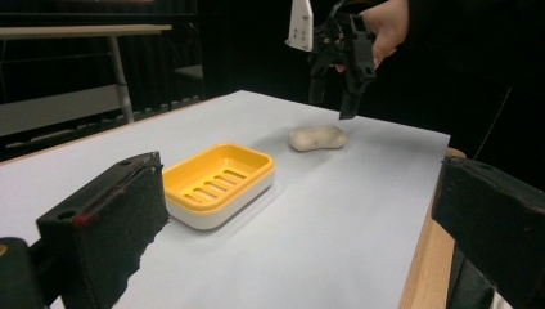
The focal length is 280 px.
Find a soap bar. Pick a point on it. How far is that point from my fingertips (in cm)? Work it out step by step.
Where the fingertips would meet: pixel (296, 173), depth ≈ 11.4 cm
Soap bar: pixel (323, 138), depth ≈ 44.3 cm
Forward = object depth - fingertip depth = 44.3 - 11.4 = 32.9 cm
Right of the fingertips ≈ 7.1 cm
Down from the fingertips ≈ -3.3 cm
Distance = √(forward² + right² + down²) = √(32.9² + 7.1² + (-3.3)²) = 33.8 cm
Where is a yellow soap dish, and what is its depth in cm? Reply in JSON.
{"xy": [216, 180], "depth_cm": 34.7}
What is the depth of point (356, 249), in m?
0.27
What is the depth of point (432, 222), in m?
0.30
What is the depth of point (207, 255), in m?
0.25
